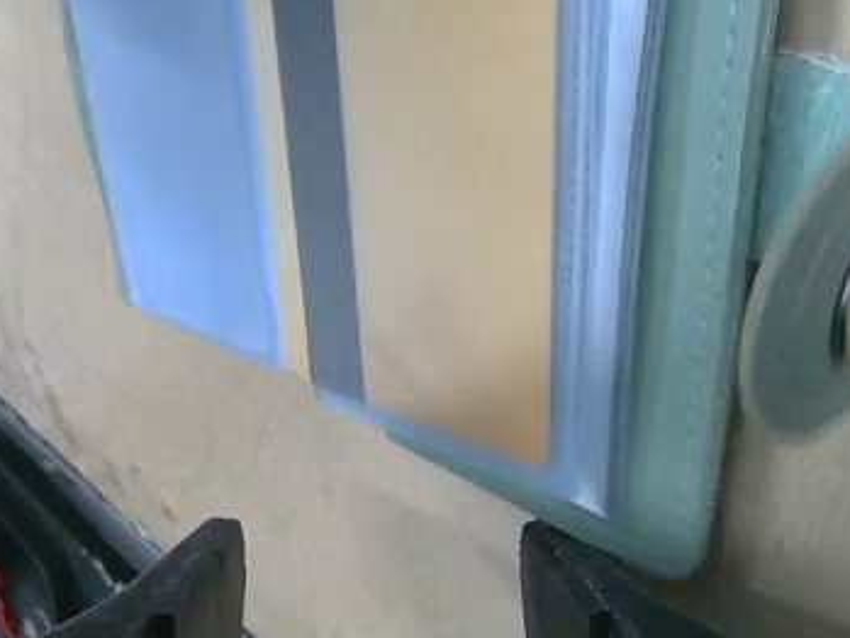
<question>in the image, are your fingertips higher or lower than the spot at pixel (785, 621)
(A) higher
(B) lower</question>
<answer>(A)</answer>
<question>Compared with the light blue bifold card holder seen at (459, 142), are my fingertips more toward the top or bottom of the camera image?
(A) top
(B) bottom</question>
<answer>(B)</answer>
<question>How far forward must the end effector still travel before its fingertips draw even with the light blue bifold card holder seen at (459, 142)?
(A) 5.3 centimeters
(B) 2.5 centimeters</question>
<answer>(B)</answer>
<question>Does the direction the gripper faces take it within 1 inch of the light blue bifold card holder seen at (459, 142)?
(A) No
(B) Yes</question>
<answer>(A)</answer>
